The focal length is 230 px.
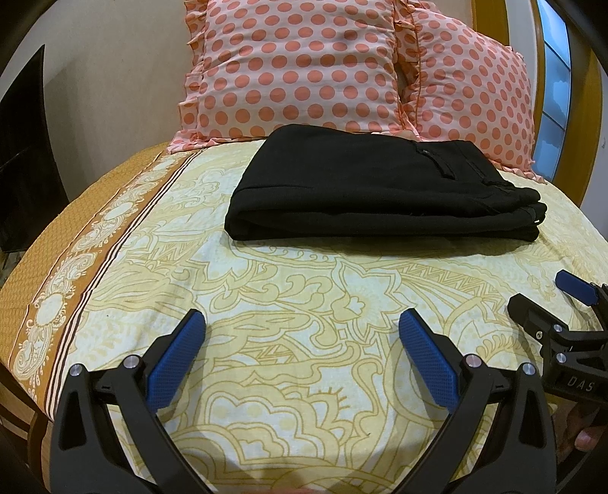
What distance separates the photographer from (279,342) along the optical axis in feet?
0.346

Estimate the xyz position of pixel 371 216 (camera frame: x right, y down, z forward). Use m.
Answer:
(0.043, -0.021, 0.142)

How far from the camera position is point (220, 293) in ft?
0.416

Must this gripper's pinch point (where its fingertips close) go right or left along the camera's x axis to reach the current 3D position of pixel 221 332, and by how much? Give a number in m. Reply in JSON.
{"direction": "left", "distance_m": 0.041}

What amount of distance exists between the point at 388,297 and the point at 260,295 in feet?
0.237

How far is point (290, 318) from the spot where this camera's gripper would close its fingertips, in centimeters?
1.6

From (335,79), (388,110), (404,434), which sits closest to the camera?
(404,434)

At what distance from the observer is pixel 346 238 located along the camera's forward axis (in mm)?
165

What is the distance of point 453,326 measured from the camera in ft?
0.346

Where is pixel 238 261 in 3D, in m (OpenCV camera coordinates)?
(-0.042, 0.008, 0.147)

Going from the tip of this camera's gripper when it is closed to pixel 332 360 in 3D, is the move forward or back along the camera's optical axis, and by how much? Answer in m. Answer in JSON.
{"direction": "back", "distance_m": 0.032}

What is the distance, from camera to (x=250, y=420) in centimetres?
7.5

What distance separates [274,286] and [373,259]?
0.220 ft

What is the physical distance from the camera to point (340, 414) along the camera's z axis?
0.078 meters

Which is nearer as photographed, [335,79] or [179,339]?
[179,339]

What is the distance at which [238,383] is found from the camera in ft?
0.289

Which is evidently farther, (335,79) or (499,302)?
(335,79)

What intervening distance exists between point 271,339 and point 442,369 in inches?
3.06

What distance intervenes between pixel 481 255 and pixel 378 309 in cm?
11.0

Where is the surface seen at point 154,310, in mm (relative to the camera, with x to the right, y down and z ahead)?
(-87, 36, 113)

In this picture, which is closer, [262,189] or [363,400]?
[363,400]

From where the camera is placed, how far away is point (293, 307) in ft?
0.398

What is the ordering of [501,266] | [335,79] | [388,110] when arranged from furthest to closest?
[388,110] → [335,79] → [501,266]

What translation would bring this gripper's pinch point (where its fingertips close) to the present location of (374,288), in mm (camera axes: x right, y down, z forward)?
(42, -12, 0)

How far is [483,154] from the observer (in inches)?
9.74

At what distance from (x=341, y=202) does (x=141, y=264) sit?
0.148 metres

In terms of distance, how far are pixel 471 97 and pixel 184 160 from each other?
56.8 cm
